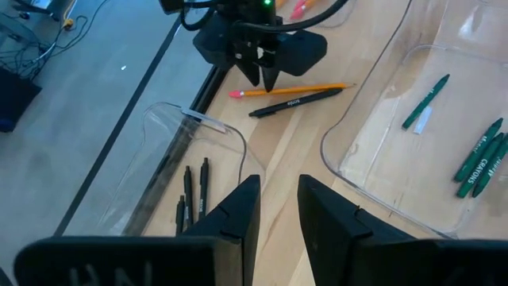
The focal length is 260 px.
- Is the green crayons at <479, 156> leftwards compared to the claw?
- no
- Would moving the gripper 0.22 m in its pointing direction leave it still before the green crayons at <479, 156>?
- no
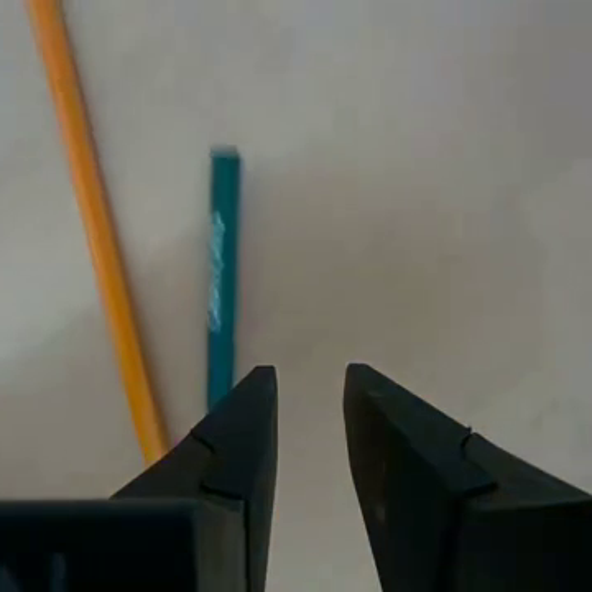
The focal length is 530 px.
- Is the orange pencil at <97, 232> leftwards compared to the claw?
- yes
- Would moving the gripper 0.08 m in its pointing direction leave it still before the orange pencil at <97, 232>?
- no
